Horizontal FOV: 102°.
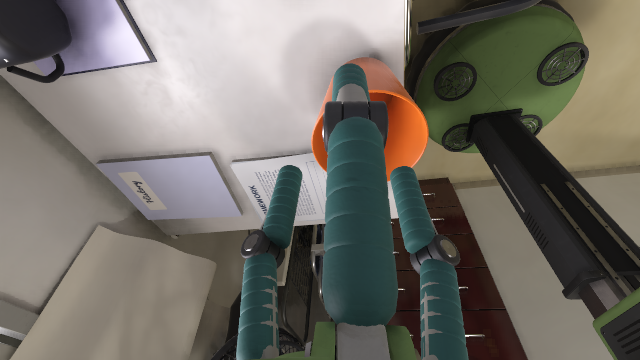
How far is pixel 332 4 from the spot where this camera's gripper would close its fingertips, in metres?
0.32

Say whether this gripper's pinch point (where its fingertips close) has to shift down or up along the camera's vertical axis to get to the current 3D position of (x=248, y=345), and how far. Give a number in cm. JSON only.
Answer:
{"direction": "down", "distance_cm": 6.2}

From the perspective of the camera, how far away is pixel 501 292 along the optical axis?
3.497 feet

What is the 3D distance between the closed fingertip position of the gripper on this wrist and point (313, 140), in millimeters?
204

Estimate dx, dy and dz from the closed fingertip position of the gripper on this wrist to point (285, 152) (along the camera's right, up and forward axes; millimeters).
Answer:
(-84, 47, 406)

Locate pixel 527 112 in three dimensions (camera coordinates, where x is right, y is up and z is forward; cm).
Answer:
(76.8, 25.0, 96.5)

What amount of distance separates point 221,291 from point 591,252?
1155 millimetres

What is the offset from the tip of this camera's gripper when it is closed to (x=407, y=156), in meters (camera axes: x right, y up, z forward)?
(0.108, 0.023, 0.231)

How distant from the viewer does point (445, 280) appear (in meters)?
0.10

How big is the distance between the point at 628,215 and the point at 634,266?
1.01 metres

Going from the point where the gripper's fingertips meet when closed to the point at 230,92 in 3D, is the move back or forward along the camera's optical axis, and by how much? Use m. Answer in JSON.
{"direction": "forward", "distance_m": 0.323}

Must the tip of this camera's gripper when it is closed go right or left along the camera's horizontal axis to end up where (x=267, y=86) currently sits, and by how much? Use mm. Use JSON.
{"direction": "left", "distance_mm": 102}

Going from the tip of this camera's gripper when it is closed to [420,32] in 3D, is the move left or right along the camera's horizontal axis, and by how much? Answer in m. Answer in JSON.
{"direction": "right", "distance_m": 0.146}

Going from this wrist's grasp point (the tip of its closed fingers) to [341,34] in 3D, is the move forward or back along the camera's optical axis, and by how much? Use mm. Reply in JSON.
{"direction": "forward", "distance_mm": 249}

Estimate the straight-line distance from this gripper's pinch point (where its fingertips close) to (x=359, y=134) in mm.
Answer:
71

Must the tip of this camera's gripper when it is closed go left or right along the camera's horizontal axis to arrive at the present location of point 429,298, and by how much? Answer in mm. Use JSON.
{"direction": "right", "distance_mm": 26}

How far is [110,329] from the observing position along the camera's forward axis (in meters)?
0.53

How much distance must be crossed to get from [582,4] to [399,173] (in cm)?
133.9

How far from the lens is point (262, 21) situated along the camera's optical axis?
374mm

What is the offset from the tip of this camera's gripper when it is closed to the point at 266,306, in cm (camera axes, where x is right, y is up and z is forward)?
(-3.3, -5.5, -3.7)
